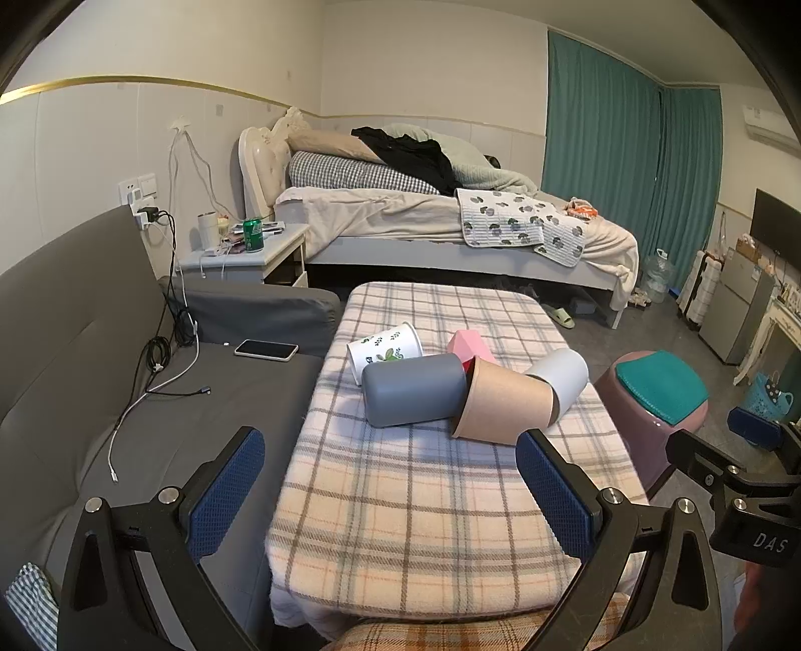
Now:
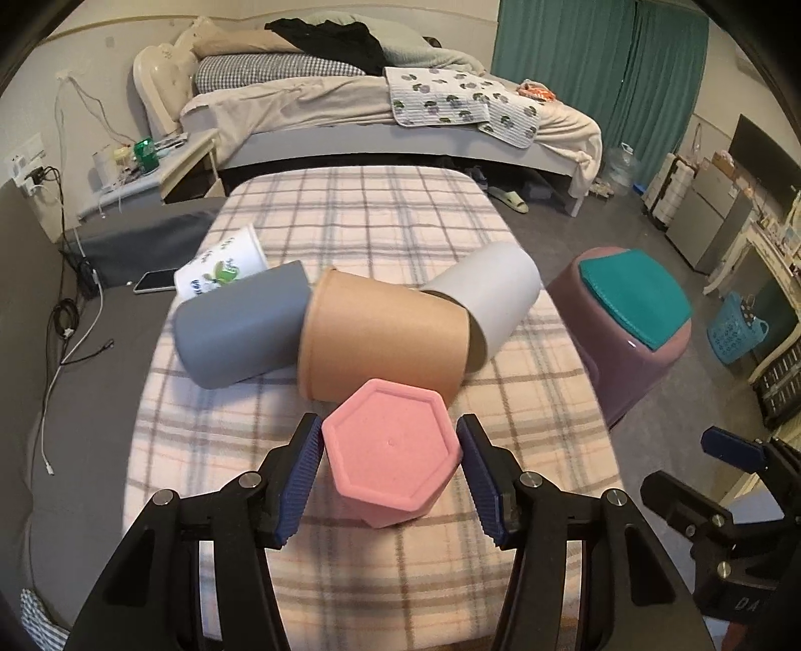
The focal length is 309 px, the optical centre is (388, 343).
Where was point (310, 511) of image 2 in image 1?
[452, 506]
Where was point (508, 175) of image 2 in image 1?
[557, 293]
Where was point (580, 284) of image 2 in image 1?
[616, 381]
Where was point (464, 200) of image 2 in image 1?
[532, 319]
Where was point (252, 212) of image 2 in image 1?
[376, 311]
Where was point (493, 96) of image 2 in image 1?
[547, 219]
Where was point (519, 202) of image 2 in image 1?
[567, 317]
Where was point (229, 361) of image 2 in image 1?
[406, 405]
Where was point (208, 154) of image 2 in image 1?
[299, 247]
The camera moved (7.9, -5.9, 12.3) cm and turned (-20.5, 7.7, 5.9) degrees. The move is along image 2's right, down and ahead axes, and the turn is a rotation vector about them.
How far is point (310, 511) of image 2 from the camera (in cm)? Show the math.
In image 1: (452, 506)
Lens distortion: too large to triangulate
Depth by eye ≈ 16.8 cm
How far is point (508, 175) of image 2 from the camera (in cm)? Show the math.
In image 1: (557, 293)
Lens distortion: too large to triangulate
Depth by eye ≈ 149.7 cm
